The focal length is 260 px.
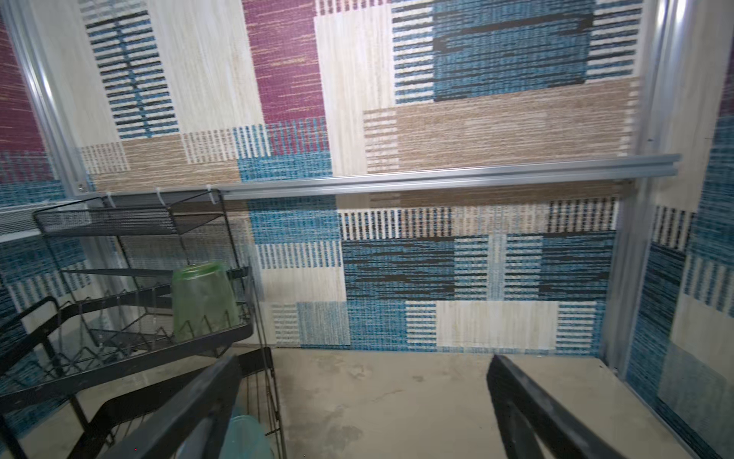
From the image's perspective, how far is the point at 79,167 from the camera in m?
0.628

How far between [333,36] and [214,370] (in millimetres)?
543

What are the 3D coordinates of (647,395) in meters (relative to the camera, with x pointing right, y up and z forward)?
(0.524, -0.288, 0.474)

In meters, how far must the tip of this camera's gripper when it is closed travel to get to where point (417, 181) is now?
0.404

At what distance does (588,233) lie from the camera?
20.37 inches

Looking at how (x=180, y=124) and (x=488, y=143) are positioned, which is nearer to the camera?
(x=488, y=143)

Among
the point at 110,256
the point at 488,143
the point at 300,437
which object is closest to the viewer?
the point at 300,437

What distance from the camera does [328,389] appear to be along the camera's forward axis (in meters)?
0.524

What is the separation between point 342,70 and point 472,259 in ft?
1.479

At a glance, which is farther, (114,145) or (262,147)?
(114,145)

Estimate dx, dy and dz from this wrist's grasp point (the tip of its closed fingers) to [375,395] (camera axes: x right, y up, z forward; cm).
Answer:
(2.5, -25.4, 40.6)

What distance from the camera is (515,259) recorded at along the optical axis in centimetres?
55.4

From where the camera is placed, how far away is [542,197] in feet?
1.695

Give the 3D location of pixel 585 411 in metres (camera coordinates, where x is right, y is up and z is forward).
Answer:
(0.381, -0.293, 0.440)

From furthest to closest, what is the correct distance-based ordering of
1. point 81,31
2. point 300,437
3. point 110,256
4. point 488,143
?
point 110,256
point 81,31
point 488,143
point 300,437

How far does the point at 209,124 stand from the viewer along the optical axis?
21.99 inches

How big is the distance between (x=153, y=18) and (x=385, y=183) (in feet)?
1.825

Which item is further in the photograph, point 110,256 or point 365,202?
point 110,256

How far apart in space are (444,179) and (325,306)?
0.400 m

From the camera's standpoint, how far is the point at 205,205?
1.806 feet

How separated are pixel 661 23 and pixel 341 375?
0.792 meters

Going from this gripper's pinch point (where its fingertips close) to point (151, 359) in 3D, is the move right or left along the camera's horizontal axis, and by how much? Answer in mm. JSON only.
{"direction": "left", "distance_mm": 230}

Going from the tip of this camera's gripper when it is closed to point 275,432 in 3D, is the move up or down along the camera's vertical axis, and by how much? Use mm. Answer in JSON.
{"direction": "down", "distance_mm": 276}

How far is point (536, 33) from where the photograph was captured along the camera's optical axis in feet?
1.480

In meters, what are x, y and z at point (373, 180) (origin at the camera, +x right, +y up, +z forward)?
(0.019, 0.080, 0.473)

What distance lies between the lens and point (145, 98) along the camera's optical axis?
0.562m

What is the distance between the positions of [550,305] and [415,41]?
577 mm
